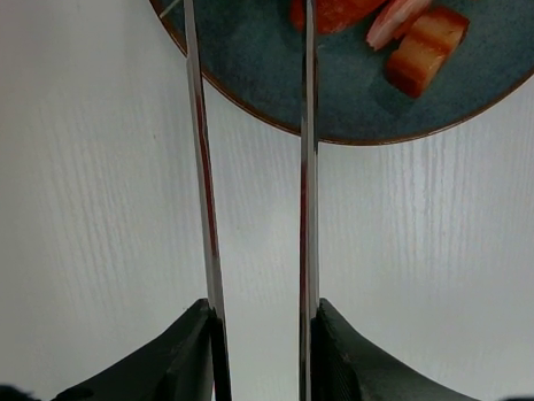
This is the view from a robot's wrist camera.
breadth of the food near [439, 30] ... 0.020 m
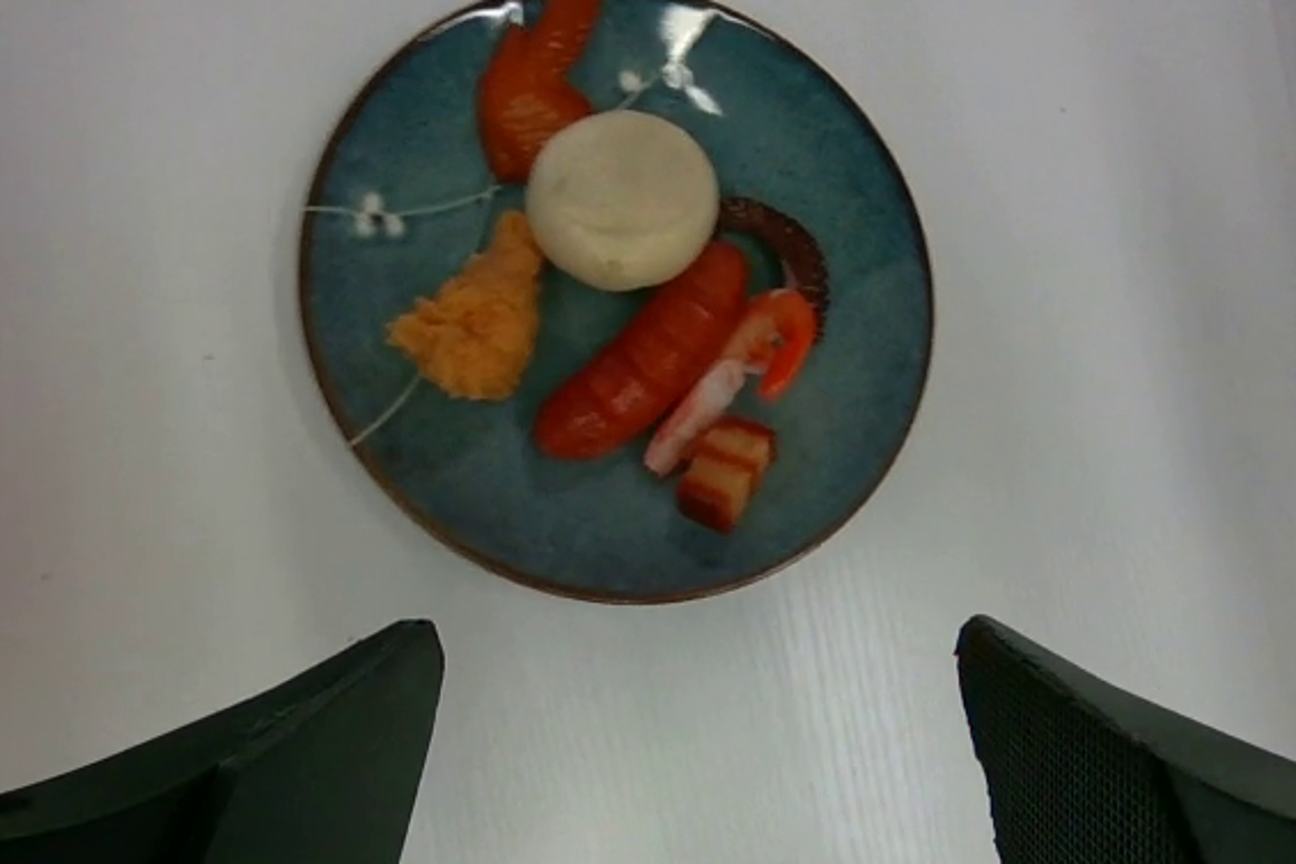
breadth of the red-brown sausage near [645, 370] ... 0.027 m
